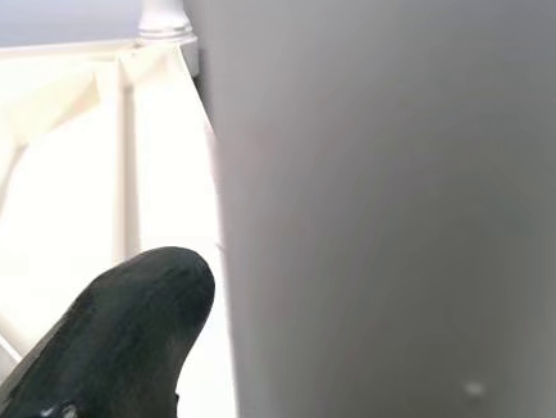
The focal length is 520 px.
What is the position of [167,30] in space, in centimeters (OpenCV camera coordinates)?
(-10.2, -16.7, 48.9)

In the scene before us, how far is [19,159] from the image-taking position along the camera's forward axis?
34.7 cm

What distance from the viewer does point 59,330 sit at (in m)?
0.066

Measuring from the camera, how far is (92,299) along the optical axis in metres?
0.072

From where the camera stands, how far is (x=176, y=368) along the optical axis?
0.078m

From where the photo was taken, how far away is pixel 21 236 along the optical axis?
0.842 ft

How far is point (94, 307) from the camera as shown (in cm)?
7.0

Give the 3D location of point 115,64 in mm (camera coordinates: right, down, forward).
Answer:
(-142, -127, 467)

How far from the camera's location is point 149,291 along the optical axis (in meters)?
0.076

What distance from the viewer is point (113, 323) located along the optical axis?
0.232 feet

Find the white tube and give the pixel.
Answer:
(419, 163)
